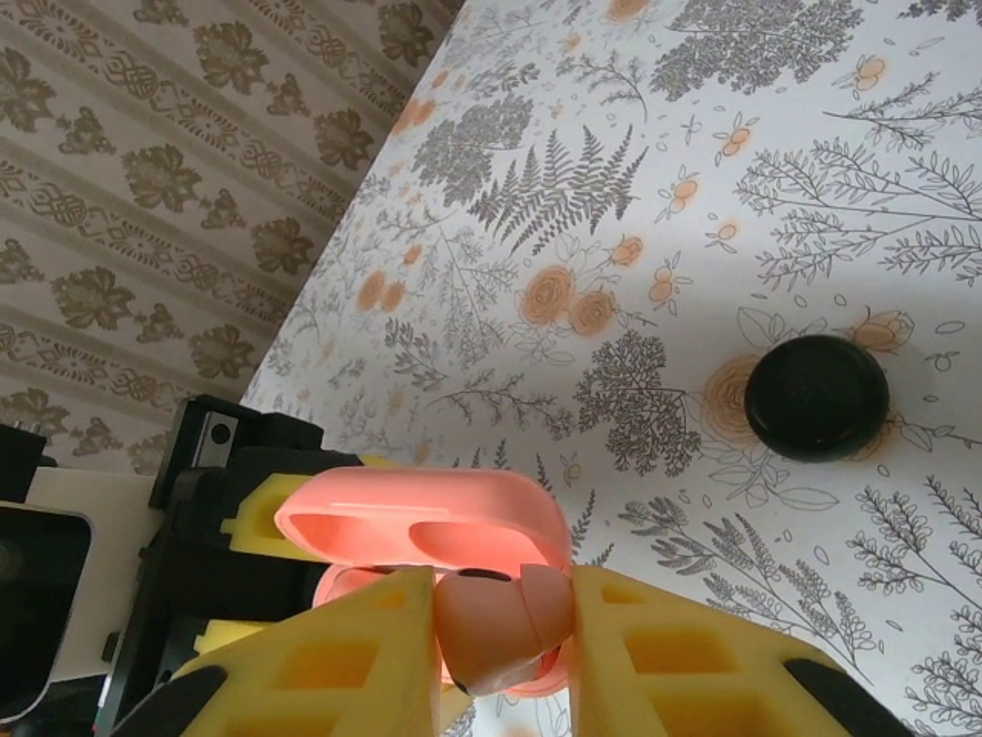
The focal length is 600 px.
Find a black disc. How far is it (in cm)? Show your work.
Location: (817, 403)
Opposite edges: (817, 337), (817, 461)
Size in pixels = 461 − 337 = 124 px
True size ≈ 4.6 cm
Distance from the camera = focal length × true size ÷ size in pixels = 600 × 4.6 ÷ 124 = 22.3 cm
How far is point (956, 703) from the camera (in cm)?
17.5
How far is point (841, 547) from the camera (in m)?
0.209
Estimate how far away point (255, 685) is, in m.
0.060
